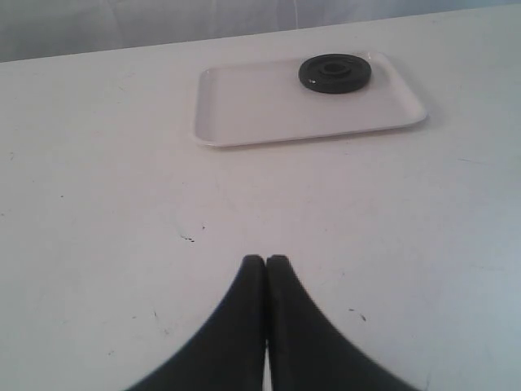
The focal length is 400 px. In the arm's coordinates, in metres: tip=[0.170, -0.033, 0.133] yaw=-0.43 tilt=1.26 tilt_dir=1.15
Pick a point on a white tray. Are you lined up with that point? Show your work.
White tray: at (250, 103)
Going straight down, the gripper lands: below the image
Error right in the image ≈ -0.018 m
Error up in the image ≈ 0.367 m
Image right, in the arm's axes = (cos(yaw), sin(yaw)) = (cos(-0.43), sin(-0.43)) = (0.909, -0.417)
Image up, in the arm's axes = (-sin(yaw), cos(yaw)) = (0.417, 0.909)
Move = error right · image right + error up · image up = -0.018 · (0.909, -0.417) + 0.367 · (0.417, 0.909) = (0.137, 0.341) m
New position = tip + move = (0.170, -0.033) + (0.137, 0.341) = (0.307, 0.308) m
Length of the move = √(0.137² + 0.341²) = 0.367 m
Lined up (within 0.02 m)? 0.367 ≥ 0.02, so no
